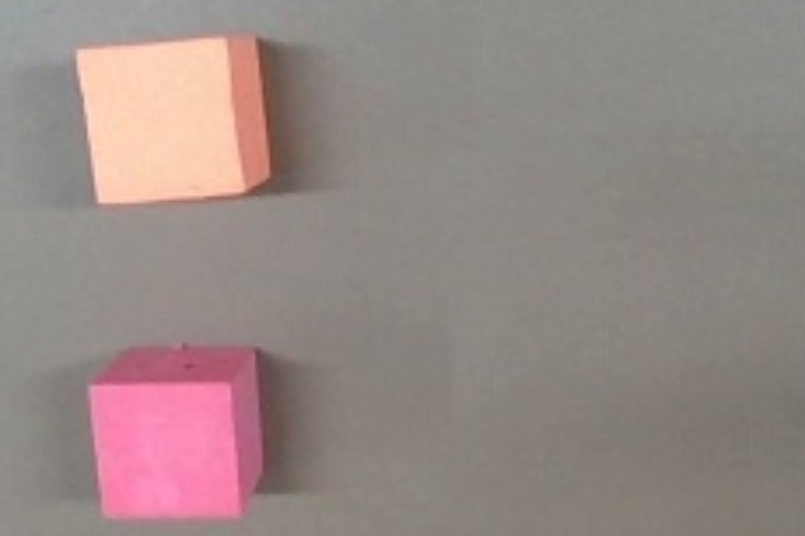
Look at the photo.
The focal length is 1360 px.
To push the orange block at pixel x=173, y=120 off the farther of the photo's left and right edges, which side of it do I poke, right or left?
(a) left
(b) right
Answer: a
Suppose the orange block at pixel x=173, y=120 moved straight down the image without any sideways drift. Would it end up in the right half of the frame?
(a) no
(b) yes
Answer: a
